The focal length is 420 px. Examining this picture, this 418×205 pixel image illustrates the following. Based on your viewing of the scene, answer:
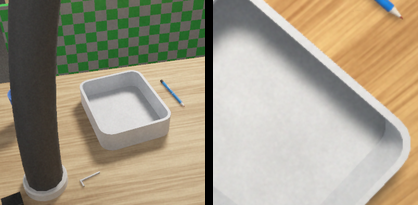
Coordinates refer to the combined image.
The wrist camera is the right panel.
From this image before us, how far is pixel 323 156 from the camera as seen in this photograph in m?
0.41

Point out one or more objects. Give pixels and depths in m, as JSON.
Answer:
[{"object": "bin", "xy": [258, 129], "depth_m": 0.395}]

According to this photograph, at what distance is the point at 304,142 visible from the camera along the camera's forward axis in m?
0.41

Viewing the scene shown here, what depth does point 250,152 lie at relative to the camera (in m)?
0.40

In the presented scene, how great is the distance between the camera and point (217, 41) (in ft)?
1.21

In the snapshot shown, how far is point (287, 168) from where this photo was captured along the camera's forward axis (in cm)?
40.9
